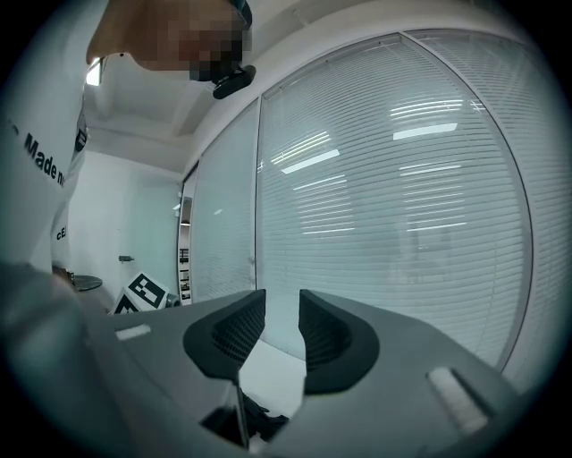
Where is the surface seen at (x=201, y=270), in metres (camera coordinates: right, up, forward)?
(-0.816, -0.414, 1.151)

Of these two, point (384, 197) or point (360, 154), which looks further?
point (360, 154)

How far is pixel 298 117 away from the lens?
2.062 feet

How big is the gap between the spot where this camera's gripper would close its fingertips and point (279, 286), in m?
0.528

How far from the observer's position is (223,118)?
1266mm

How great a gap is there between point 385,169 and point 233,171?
0.938 meters

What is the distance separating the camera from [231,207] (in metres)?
0.889

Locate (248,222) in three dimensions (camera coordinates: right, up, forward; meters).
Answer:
(-0.211, 0.031, 0.752)

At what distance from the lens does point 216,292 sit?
0.941m

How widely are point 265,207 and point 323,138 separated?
43.0 cm

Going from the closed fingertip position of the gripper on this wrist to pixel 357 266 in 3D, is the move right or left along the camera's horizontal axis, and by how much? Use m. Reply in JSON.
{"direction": "right", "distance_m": 0.245}

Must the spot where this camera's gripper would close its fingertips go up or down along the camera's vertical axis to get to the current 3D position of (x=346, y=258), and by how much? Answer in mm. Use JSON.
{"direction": "down", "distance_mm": 54}

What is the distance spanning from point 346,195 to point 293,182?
0.819ft

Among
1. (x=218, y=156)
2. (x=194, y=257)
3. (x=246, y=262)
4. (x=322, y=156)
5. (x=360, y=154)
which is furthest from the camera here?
(x=194, y=257)

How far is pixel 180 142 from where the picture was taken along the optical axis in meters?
2.136

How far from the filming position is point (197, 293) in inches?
48.14

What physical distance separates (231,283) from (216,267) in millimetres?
232

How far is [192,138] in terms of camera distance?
2245 millimetres

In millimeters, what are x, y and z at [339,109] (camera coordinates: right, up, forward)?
(248, 551, 487)

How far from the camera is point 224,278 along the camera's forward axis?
874mm

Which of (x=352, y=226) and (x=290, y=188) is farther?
(x=290, y=188)

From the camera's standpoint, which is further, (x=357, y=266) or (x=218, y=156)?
(x=218, y=156)

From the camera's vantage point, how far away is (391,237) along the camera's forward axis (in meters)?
0.357

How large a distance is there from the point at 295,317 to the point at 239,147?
116.9 centimetres

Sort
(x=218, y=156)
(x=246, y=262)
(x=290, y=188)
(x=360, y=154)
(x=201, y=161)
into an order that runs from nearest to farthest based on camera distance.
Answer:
1. (x=360, y=154)
2. (x=290, y=188)
3. (x=246, y=262)
4. (x=218, y=156)
5. (x=201, y=161)

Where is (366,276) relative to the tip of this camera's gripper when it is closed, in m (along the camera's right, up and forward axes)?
(0.269, -0.107, 0.280)

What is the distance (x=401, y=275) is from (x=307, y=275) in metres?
0.332
